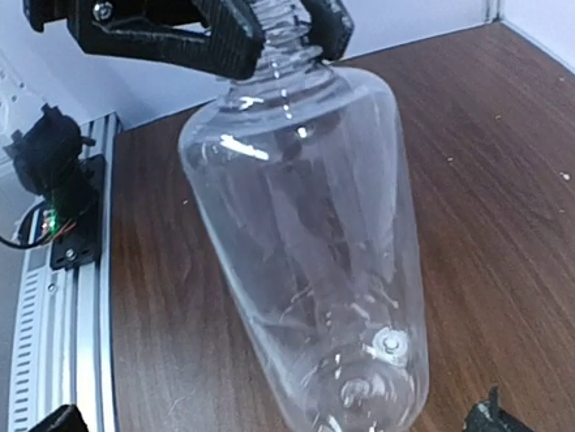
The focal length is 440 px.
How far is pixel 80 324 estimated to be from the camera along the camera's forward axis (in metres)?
0.424

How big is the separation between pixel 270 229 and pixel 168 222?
402mm

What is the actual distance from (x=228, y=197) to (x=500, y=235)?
368mm

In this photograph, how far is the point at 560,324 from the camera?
1.100 ft

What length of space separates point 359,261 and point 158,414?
30.7 centimetres

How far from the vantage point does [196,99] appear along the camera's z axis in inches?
27.99

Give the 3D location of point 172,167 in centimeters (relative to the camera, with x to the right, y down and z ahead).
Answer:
(-15.1, -6.3, 56.8)

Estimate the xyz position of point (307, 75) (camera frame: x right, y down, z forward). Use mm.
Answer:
(5, -38, 115)

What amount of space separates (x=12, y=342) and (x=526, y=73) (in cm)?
77.0

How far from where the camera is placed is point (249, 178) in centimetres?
11.5

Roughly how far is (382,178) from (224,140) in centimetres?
4.2

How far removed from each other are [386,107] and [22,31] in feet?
2.130

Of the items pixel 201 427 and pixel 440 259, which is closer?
pixel 201 427

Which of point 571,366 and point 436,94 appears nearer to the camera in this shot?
point 571,366

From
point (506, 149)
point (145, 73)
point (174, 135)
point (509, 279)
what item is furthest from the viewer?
point (145, 73)

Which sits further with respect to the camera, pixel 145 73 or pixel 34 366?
pixel 145 73

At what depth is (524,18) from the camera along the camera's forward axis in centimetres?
65.3

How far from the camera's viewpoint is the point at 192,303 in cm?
42.3

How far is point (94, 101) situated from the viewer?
66.2 cm

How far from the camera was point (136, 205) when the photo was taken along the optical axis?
53.0 cm

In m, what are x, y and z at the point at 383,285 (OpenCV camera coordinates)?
(0.029, 0.021, 0.129)

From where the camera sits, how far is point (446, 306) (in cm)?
37.3

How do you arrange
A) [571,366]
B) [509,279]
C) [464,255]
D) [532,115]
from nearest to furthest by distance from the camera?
1. [571,366]
2. [509,279]
3. [464,255]
4. [532,115]
